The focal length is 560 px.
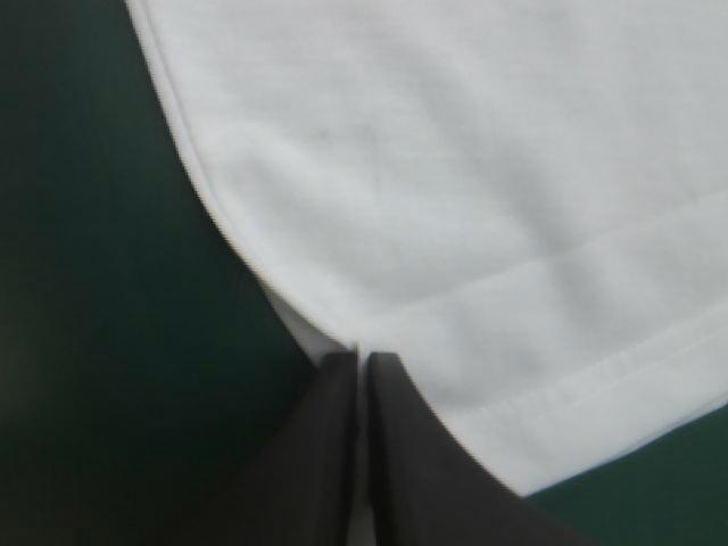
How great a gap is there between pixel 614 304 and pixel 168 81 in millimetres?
108

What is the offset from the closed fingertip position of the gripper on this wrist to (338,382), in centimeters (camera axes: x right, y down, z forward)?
(-0.5, -0.7, -2.0)

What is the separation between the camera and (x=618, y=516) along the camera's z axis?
13.4 centimetres

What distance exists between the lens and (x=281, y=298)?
111 millimetres

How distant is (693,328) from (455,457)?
9.1 cm

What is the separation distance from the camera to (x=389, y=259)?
0.116 metres

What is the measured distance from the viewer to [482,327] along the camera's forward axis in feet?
0.402

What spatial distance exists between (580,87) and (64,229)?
0.110 metres

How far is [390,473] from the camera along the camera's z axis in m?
0.074

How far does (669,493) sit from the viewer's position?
138 mm

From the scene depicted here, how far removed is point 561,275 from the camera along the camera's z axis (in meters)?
0.128

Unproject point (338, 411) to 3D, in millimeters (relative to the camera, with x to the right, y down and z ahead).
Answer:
(-3, 27, 91)

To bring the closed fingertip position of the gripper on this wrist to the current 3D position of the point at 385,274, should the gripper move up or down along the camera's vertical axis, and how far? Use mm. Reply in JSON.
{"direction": "up", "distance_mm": 25}

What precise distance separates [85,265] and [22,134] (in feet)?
0.082

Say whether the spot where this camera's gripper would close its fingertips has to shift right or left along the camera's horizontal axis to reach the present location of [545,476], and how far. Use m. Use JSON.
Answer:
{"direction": "right", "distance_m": 0.040}

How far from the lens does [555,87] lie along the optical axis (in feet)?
0.412

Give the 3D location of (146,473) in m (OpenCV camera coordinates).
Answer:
(-0.040, 0.043, 0.106)

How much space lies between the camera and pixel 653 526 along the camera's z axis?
0.137 metres

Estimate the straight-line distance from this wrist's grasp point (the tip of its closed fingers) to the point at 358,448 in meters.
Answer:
0.012

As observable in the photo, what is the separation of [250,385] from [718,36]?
0.134m

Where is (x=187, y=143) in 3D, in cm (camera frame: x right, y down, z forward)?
(-3.2, -1.9, 10.5)

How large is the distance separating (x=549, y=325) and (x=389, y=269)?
4.1cm
